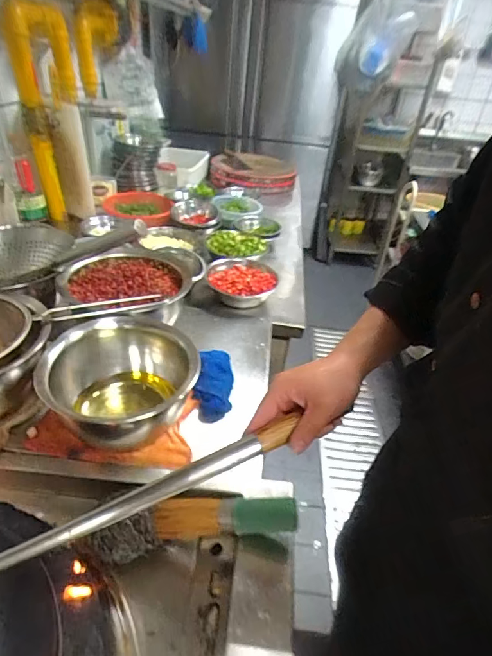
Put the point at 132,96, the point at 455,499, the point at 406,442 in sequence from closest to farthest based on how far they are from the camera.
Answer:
the point at 455,499 → the point at 406,442 → the point at 132,96

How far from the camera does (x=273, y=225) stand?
1.528 meters

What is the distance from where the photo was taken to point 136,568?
1.974ft

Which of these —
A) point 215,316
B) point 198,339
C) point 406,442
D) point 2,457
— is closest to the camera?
point 406,442

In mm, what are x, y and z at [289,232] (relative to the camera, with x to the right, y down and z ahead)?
(188, -409, 1722)

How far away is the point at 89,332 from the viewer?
28.44 inches

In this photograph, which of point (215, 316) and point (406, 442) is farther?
point (215, 316)

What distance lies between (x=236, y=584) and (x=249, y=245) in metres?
0.970

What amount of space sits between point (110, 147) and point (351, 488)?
160.3cm

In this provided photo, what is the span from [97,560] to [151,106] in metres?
2.254

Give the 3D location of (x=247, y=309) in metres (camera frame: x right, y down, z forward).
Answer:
(0.005, -0.051, 1.135)

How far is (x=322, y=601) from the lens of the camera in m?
1.262

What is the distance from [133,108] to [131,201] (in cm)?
86.4

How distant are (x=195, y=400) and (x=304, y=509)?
945 millimetres

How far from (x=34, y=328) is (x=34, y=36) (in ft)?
3.641

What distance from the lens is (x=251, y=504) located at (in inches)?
22.40

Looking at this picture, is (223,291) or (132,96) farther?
(132,96)

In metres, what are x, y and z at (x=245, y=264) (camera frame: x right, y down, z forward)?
(-0.001, -0.190, 1.213)

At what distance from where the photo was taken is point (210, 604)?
0.565m

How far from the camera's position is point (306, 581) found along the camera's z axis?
4.228ft

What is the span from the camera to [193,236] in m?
1.372

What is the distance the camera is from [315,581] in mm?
1293

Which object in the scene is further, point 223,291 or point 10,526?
point 223,291
